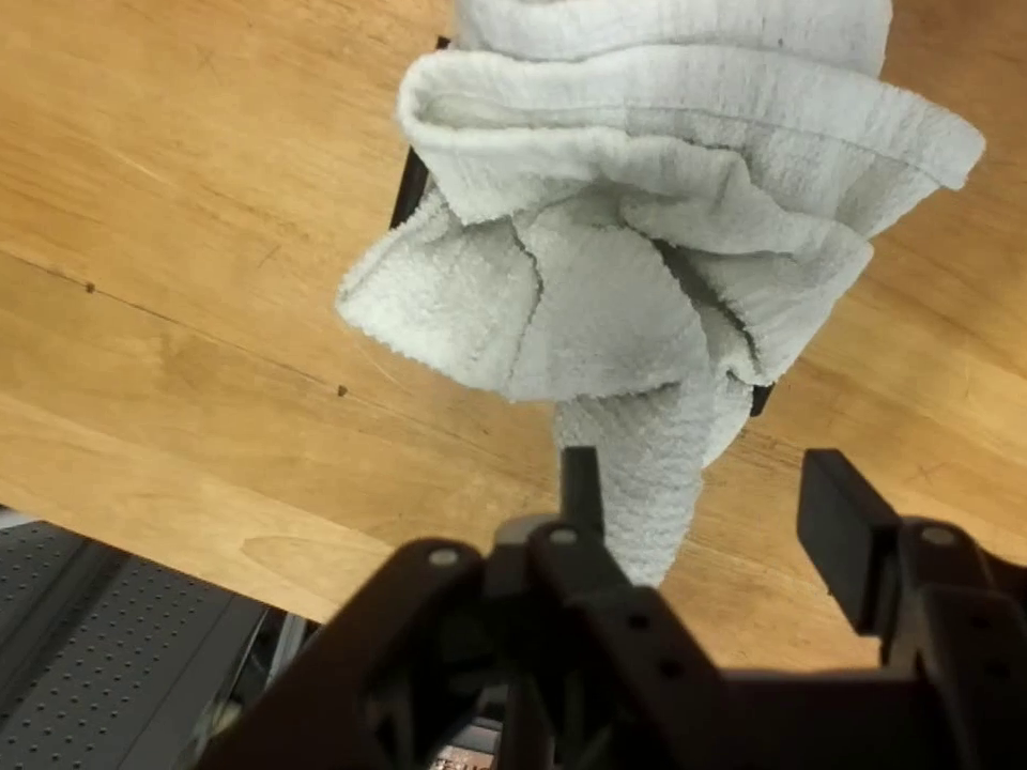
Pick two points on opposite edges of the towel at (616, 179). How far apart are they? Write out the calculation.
Physical size: about 13.1 cm
Opposite edges: (442, 47), (816, 332)
Apparent size = sqrt((816 - 442)^2 + (332 - 47)^2) = 470 px
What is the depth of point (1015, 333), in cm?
38.4
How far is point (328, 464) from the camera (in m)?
0.428
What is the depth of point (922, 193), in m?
0.215
